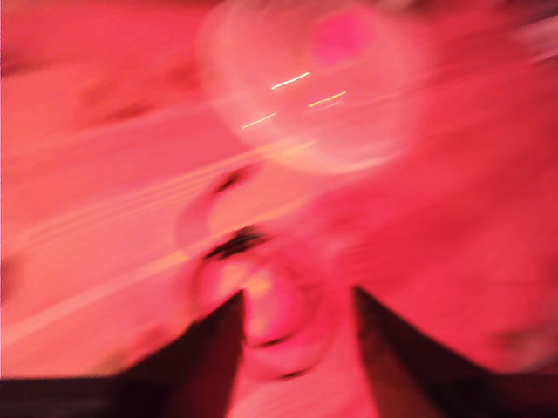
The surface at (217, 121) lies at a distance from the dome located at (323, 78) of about 0.101 m.
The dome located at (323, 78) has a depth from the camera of 0.328 m.
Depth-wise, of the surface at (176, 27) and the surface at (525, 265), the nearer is the surface at (176, 27).
